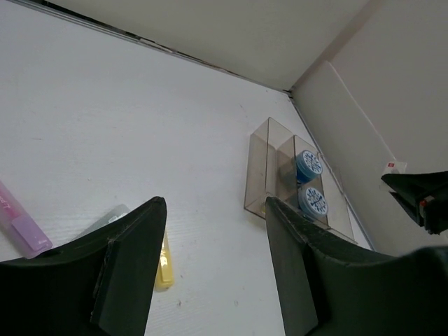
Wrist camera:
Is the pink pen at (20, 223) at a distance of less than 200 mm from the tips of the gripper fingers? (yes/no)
no
